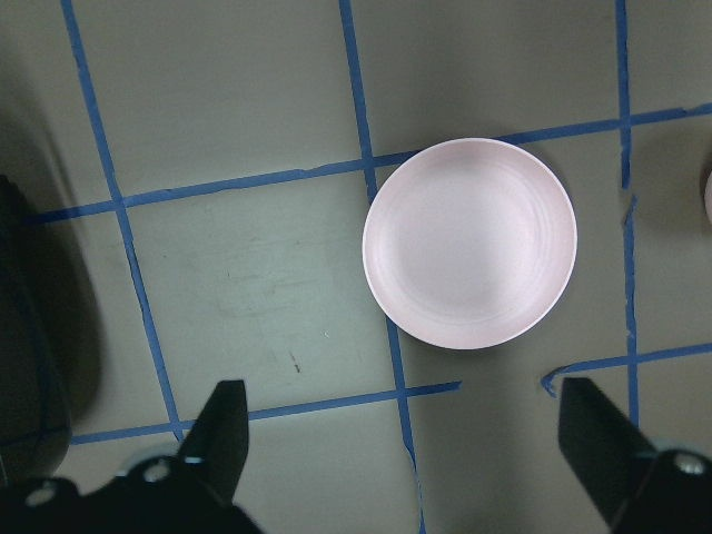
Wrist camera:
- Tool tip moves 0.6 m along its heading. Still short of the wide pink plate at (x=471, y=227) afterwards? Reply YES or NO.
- NO
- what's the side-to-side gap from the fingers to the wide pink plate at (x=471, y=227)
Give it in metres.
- That's 0.081 m to the right.
